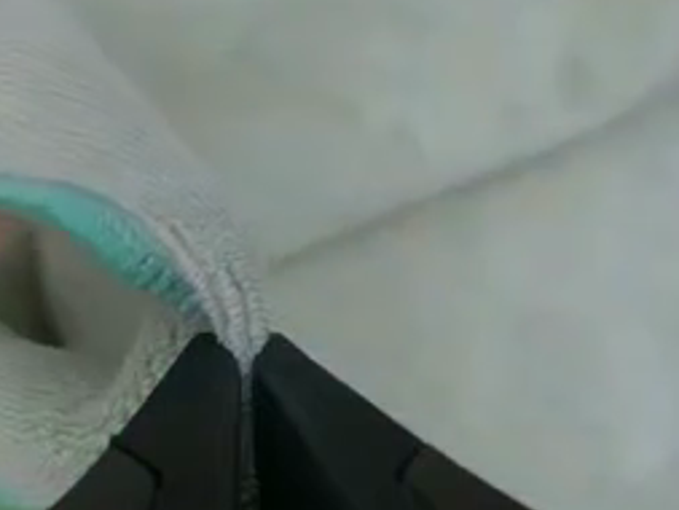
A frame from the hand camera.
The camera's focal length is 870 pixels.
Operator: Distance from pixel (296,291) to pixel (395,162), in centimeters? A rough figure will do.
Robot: About 5 cm.
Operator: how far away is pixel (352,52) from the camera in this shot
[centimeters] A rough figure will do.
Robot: About 26 cm.
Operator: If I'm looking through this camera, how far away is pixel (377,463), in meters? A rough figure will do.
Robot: About 0.07 m.
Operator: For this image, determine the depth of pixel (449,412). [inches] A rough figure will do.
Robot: About 10 in.
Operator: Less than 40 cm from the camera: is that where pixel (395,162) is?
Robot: Yep.
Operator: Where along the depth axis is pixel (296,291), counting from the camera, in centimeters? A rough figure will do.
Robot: About 25 cm.
